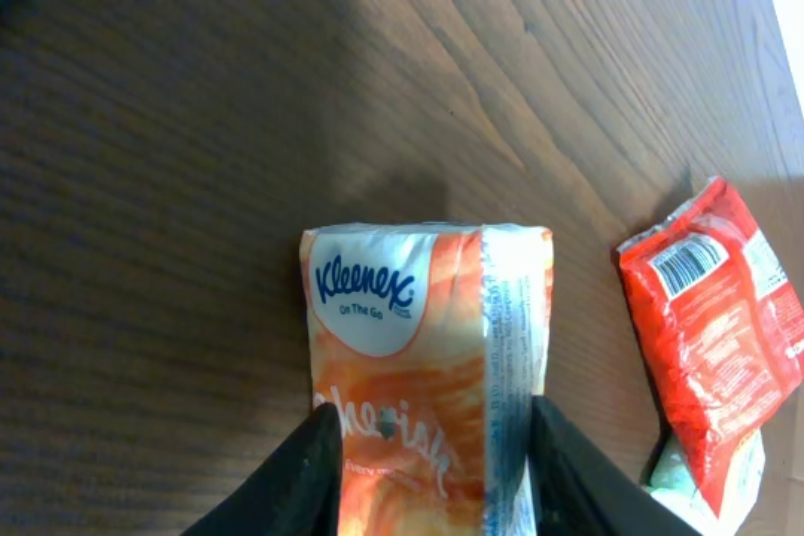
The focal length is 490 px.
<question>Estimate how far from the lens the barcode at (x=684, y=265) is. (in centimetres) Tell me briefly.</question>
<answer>The range from the camera to the barcode at (x=684, y=265) is 23.1 cm.</answer>
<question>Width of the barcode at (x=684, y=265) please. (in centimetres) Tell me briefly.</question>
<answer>The physical width of the barcode at (x=684, y=265) comes out to 2.1 cm.</answer>
